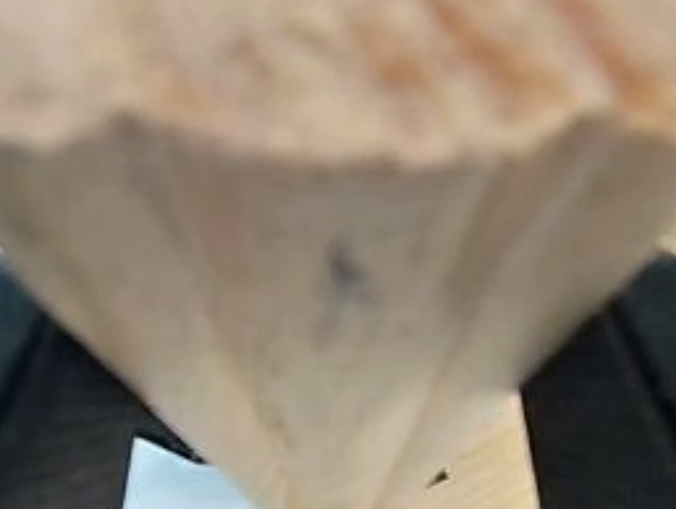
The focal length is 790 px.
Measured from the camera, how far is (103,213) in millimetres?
56

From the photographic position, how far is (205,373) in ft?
0.237

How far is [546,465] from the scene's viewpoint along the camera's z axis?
0.274 ft

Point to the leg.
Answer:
[313,106]

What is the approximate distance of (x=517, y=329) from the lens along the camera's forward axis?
7.1cm

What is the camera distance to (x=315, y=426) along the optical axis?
8.3 centimetres

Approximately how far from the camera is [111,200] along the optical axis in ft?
0.183

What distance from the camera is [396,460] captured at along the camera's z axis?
0.326 feet

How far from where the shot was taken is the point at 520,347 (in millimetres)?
76
